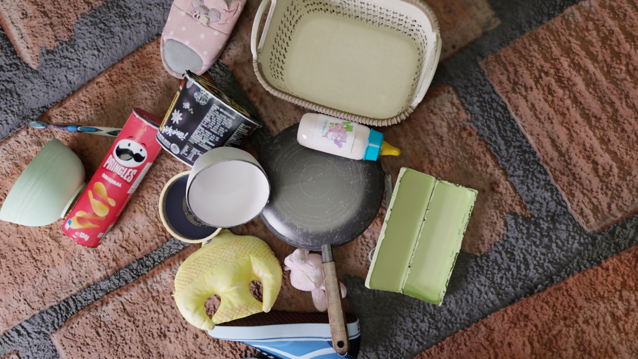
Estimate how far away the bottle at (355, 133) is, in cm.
64.3
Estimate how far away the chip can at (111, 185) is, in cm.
74.9
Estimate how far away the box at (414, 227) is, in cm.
68.9
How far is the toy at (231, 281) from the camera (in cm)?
71.5
